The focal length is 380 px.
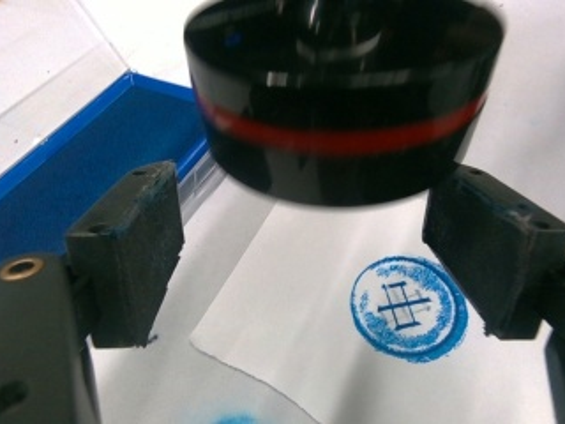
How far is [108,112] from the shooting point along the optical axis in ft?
0.69

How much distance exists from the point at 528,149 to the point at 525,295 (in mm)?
140

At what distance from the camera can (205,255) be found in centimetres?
16.6

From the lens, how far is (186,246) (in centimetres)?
16.9

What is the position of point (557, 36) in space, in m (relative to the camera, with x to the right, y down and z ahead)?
(0.174, -0.111, 0.240)

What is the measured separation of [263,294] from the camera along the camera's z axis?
15.2 cm

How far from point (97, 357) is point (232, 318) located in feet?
0.17

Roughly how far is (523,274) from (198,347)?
110 millimetres

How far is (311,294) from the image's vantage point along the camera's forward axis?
15.0 cm

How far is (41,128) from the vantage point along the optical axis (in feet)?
0.76

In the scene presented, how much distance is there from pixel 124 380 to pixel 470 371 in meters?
0.12

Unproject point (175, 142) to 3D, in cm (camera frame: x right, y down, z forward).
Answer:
(-5.3, -3.5, 19.0)

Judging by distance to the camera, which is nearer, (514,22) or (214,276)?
(214,276)

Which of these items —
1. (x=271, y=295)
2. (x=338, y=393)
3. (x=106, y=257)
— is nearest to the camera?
(x=106, y=257)

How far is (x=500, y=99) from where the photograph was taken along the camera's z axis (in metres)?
0.21

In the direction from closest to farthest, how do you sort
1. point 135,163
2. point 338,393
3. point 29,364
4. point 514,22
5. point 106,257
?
point 29,364, point 106,257, point 338,393, point 135,163, point 514,22

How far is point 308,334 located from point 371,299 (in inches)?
1.10

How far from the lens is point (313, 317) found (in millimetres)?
144

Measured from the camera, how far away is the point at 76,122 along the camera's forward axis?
0.20 metres

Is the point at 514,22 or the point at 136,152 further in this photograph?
the point at 514,22

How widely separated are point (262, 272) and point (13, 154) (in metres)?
0.17

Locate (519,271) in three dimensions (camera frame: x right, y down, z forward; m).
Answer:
(0.046, 0.011, 0.073)

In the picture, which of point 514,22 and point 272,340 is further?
point 514,22
